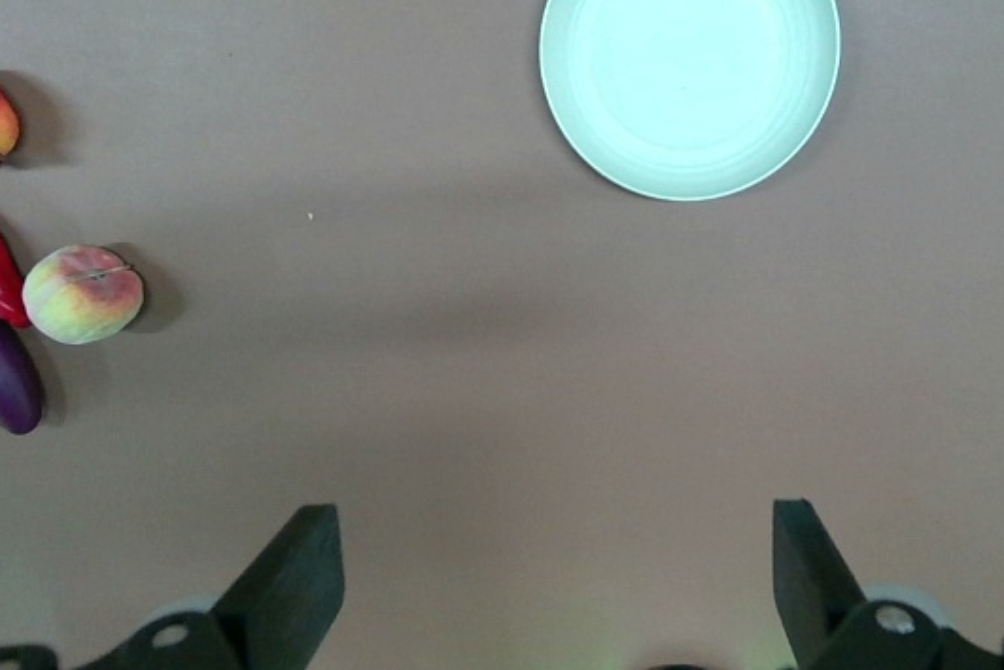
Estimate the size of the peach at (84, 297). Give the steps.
Actual span: about 7.9 cm
Edge pixels: (67, 246), (99, 340)
Span in the image = sqrt((99 - 67)^2 + (340 - 246)^2) = 99 px
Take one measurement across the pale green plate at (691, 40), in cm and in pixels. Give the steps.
Actual span: about 22.1 cm
Edge pixels: (539, 46), (838, 46)
Span in the image = 838 - 539 = 299 px
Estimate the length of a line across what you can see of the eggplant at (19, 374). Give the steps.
Actual span: about 8.4 cm
Edge pixels: (19, 337), (19, 434)
Span in the image = 434 - 337 = 97 px
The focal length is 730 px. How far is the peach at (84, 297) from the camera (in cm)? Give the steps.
Distance from the camera = focal length * actual span / span in the image = 730 * 7.9 / 99 = 58.3 cm
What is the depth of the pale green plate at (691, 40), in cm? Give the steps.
Distance from the camera = focal length * actual span / span in the image = 730 * 22.1 / 299 = 54.0 cm
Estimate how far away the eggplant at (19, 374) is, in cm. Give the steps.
Distance from the camera = focal length * actual span / span in the image = 730 * 8.4 / 97 = 63.2 cm
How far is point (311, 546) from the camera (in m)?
0.134
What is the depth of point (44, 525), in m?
0.685
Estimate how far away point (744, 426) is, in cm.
63.1
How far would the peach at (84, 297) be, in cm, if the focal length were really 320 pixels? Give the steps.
Distance from the camera = focal length * actual span / span in the image = 320 * 7.9 / 99 = 25.5 cm
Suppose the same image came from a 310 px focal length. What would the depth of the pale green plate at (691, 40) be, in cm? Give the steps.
Distance from the camera = focal length * actual span / span in the image = 310 * 22.1 / 299 = 22.9 cm
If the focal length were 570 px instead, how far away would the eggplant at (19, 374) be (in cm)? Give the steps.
Distance from the camera = focal length * actual span / span in the image = 570 * 8.4 / 97 = 49.4 cm
